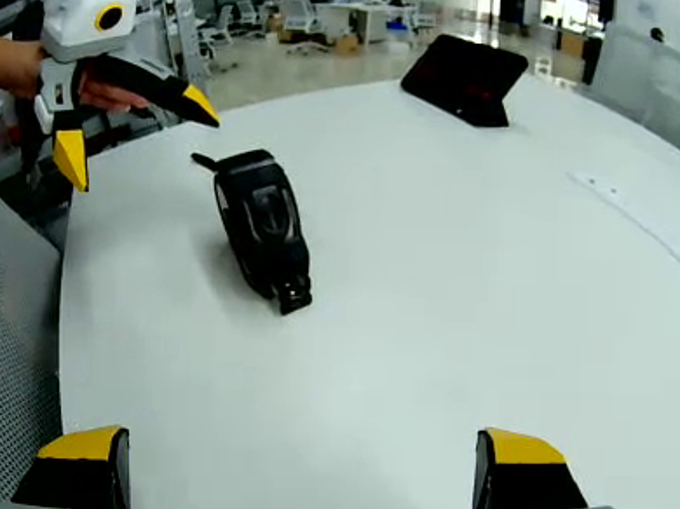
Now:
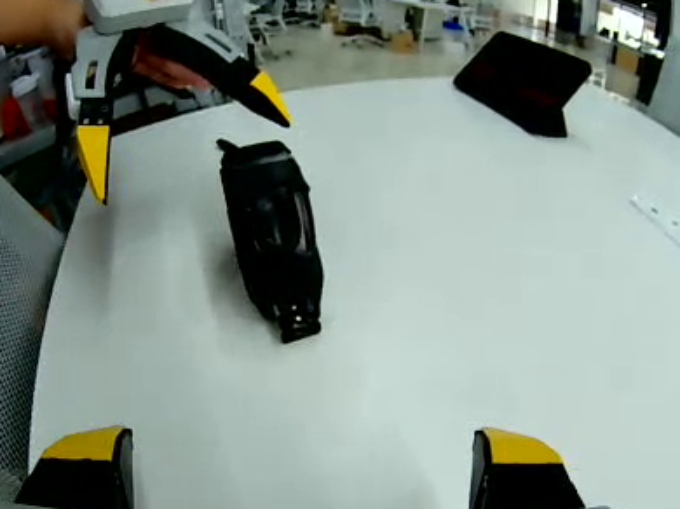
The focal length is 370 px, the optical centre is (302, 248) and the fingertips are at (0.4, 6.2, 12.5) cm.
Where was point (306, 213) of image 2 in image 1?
[292, 206]
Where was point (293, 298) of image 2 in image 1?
[286, 277]
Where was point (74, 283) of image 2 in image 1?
[80, 290]
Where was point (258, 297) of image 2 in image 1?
[255, 279]
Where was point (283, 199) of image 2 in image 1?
[274, 196]
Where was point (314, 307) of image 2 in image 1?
[305, 282]
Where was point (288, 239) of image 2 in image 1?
[282, 228]
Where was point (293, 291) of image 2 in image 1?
[286, 271]
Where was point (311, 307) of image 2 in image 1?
[302, 282]
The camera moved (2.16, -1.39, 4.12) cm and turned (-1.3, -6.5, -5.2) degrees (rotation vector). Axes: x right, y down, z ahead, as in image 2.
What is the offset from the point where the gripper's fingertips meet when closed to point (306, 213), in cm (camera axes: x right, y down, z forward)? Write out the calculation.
Match in image 1: (292, 206)
Lens distortion: small
Corrected for the turn = (292, 206) rotated by (1.3, 6.5, 5.2) degrees = (338, 198)
Disparity in x = 338 - 306 = 32 px
Pixels from centre = 338 - 302 = 36 px
Depth = (focal length · move right - pixels from centre · move ahead) / disparity = (370 · 2.16 - 36 · 4.12) / 32 = (799.2 - 148.32) / 32 = 650.88 / 32 = 20.3 cm
Right of the camera = (x - centre x) · depth / focal length = (306 - 302) · 20.3 / 370 = 0.2 cm
Down from the camera = (y - centre y) · depth / focal length = (213 - 248) · 20.3 / 370 = -1.9 cm
Offset = (right, down, depth) - fingertips = (0.2, -1.9, 20.3) - (0.4, 6.2, 12.5) = (-0.2, -8.1, 7.8) cm
Is that point where the fingertips would close? no
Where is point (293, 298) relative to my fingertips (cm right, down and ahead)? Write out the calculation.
Match in image 1: (286, 277)
Lens distortion: small
Corrected for the turn = (286, 277) rotated by (1.3, 6.5, 5.2) degrees = (326, 269)
Disparity in x = 326 - 293 = 33 px
Pixels from centre = 326 - 302 = 24 px
Depth = (focal length · move right - pixels from centre · move ahead) / disparity = (370 · 2.16 - 24 · 4.12) / 33 = (799.2 - 98.88) / 33 = 700.32 / 33 = 21.2 cm
Right of the camera = (x - centre x) · depth / focal length = (293 - 302) · 21.2 / 370 = -0.5 cm
Down from the camera = (y - centre y) · depth / focal length = (298 - 248) · 21.2 / 370 = 2.9 cm
Offset = (right, down, depth) - fingertips = (-0.5, 2.9, 21.2) - (0.4, 6.2, 12.5) = (-0.9, -3.3, 8.7) cm
Is that point where the fingertips would close? no
